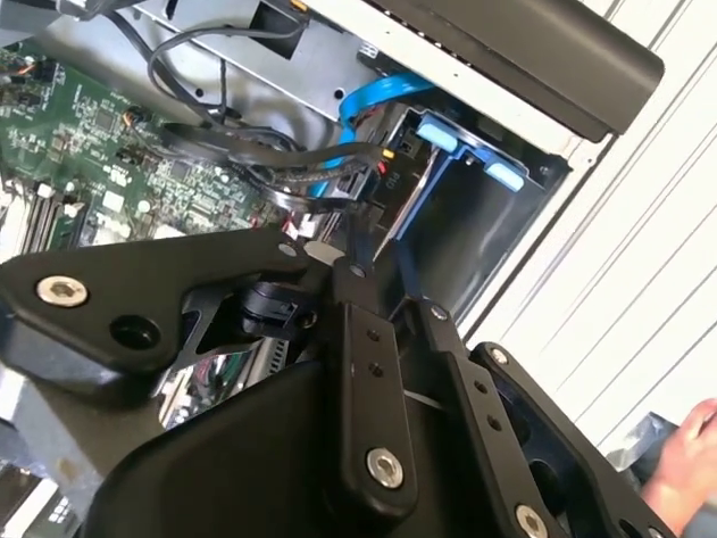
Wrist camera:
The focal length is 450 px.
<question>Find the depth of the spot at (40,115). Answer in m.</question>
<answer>Roughly 0.306 m</answer>
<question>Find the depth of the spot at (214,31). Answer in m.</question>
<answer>Roughly 0.214 m</answer>
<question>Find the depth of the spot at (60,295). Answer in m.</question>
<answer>Roughly 0.068 m</answer>
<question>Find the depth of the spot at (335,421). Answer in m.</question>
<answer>Roughly 0.071 m</answer>
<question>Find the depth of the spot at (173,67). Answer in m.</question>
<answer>Roughly 0.304 m</answer>
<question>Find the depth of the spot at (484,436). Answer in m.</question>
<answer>Roughly 0.079 m</answer>
